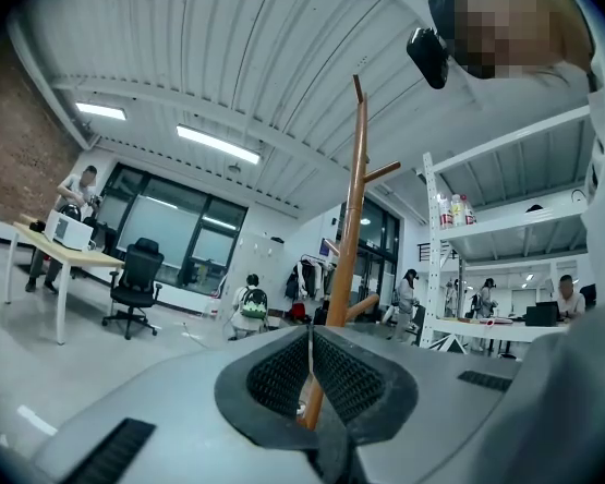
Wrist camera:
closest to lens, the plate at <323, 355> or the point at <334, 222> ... plate not found
